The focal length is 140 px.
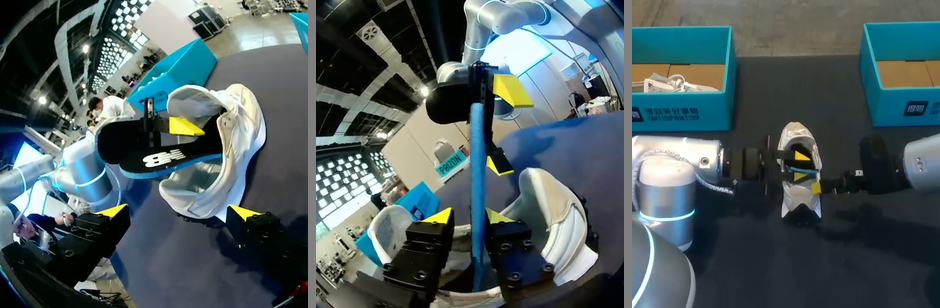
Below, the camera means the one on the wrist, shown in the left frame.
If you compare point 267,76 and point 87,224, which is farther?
point 267,76

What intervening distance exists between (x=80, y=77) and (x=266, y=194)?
8.443 metres

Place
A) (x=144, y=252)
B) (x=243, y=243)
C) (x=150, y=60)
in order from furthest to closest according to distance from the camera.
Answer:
(x=150, y=60)
(x=144, y=252)
(x=243, y=243)

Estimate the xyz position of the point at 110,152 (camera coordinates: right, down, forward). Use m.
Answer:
(-0.068, -0.003, 0.202)

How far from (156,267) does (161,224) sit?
0.359 ft

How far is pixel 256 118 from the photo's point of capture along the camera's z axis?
6.83 inches

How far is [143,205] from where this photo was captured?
364 millimetres

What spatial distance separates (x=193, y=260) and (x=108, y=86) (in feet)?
26.692

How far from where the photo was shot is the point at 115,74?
20.682 ft

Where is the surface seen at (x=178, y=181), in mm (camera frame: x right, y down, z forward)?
(34, 39, 188)

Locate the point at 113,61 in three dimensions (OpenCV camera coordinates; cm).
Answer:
(-243.1, -491.1, 579.5)

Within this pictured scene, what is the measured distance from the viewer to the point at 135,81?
6.631m

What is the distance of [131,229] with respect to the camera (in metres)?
0.358

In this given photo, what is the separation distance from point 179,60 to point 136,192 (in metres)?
0.451

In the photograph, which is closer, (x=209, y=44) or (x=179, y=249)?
(x=179, y=249)

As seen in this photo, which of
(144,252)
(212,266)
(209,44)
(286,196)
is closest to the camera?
(286,196)

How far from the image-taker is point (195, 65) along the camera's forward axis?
1.293 ft

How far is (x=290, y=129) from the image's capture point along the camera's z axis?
142 mm

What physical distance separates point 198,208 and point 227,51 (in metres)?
3.474

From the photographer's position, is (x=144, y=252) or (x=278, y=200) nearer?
(x=278, y=200)

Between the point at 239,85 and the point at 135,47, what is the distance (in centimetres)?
735.8

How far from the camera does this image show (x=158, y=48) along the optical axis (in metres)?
5.130

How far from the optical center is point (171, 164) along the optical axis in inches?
4.85
